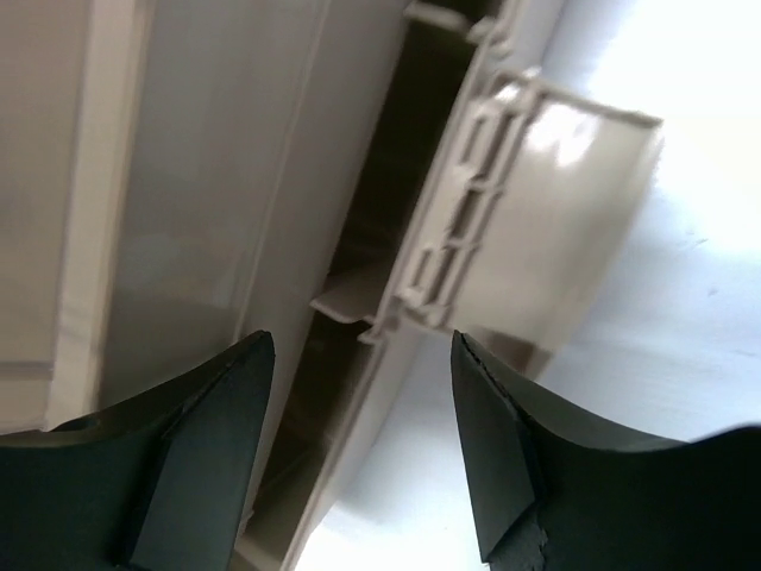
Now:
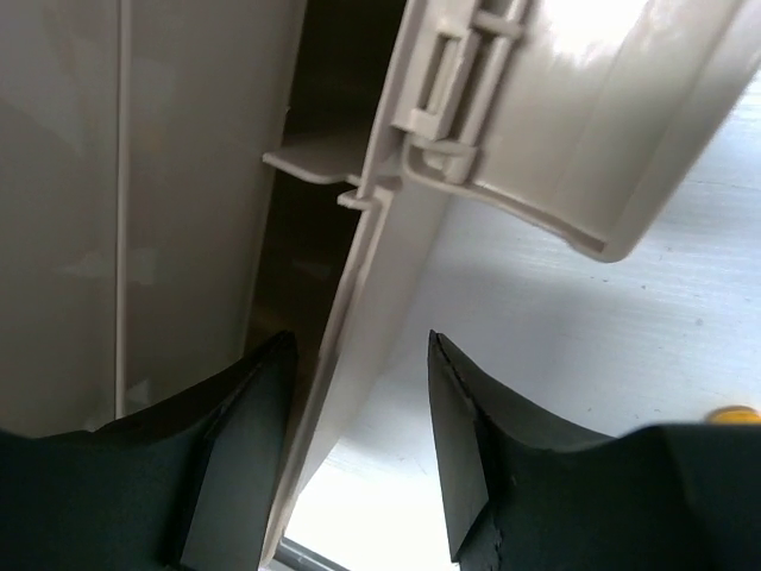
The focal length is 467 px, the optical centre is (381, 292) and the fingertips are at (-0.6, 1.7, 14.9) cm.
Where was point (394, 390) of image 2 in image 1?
[379, 468]
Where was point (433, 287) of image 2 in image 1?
[405, 402]
